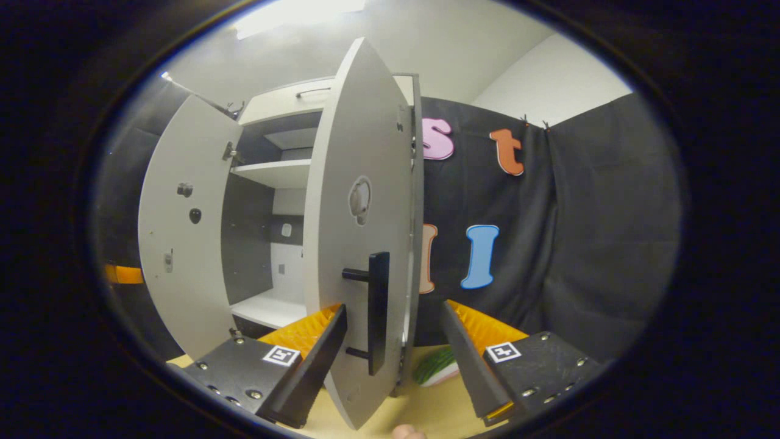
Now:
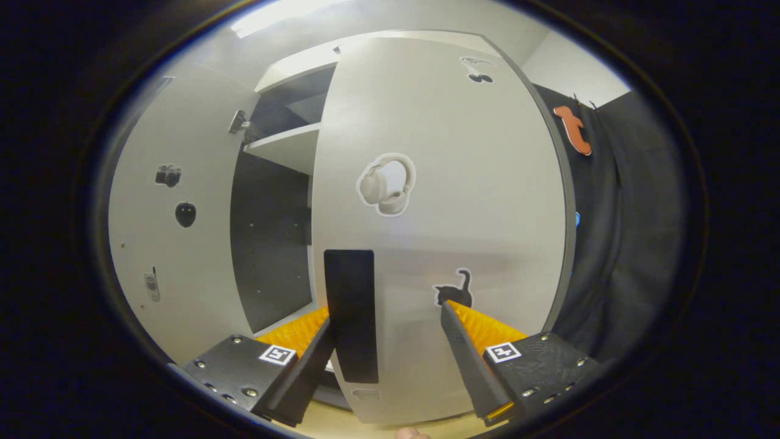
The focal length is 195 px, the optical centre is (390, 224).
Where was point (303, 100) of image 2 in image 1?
[280, 133]
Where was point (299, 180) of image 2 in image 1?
[267, 192]
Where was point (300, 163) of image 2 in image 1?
[270, 180]
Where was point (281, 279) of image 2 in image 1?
[251, 266]
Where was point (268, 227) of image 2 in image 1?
[244, 227]
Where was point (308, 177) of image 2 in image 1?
[275, 190]
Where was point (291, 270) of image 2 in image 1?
[258, 260]
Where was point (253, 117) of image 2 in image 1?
[238, 146]
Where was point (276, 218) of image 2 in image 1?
[250, 221]
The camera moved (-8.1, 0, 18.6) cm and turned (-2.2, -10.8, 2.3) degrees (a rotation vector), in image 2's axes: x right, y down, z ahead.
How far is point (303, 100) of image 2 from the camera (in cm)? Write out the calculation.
In image 1: (280, 133)
Lens distortion: too large to triangulate
Depth by eye ~ 34.4 cm
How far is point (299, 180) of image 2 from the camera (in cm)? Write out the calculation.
In image 1: (267, 192)
Lens distortion: too large to triangulate
Depth by eye ~ 49.1 cm
